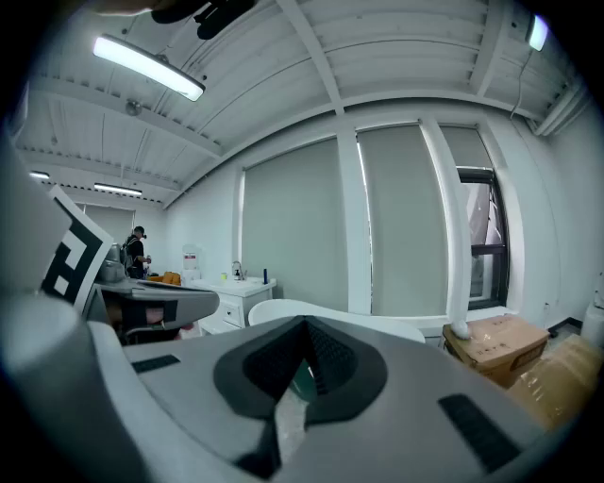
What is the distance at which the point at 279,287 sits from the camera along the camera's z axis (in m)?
1.761

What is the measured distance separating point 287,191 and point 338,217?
2.528ft

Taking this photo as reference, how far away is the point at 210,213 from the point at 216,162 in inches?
36.07

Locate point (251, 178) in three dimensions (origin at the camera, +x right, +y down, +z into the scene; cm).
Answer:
(-84.7, -109.3, 208.0)

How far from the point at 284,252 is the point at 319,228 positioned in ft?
1.727

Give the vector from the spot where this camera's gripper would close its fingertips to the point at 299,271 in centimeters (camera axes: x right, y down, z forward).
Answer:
(-4.9, 23.2, 154.4)

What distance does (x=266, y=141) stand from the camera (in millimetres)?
1764

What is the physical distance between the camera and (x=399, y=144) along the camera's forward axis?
1.203m

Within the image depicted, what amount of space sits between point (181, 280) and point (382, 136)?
3.807 metres

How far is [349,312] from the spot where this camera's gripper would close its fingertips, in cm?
135.0

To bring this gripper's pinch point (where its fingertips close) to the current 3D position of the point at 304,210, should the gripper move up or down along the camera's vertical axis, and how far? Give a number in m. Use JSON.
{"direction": "up", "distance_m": 0.480}

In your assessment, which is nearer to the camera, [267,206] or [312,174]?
[312,174]

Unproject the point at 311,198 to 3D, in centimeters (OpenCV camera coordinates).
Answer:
(8.8, -56.8, 162.1)

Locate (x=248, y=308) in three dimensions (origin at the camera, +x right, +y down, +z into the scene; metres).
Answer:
(-0.530, 0.581, 1.248)

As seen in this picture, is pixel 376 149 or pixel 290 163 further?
pixel 290 163

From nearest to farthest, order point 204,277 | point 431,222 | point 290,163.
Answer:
point 431,222 → point 290,163 → point 204,277

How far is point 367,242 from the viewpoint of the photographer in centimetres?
122.5

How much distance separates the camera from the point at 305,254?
162.9cm

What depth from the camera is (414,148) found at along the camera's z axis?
3.723 ft

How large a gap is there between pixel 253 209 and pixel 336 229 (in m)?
1.274

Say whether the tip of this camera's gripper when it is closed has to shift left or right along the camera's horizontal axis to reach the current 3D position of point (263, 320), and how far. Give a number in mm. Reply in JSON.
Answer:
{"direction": "left", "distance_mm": 337}

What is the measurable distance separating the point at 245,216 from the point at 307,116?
5.279 ft

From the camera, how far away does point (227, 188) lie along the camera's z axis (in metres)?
2.083

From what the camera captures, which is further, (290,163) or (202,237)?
(202,237)

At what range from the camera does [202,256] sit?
2342mm

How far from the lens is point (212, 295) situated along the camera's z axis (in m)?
0.138

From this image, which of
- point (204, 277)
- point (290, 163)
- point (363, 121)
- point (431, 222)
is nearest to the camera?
point (431, 222)
